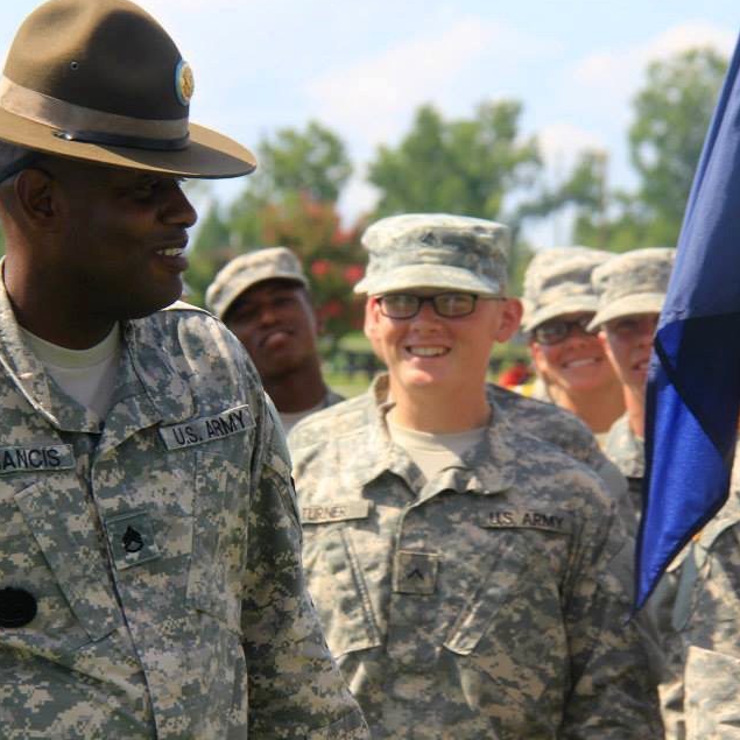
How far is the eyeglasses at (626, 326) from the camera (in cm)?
703.5
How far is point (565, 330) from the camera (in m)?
7.922
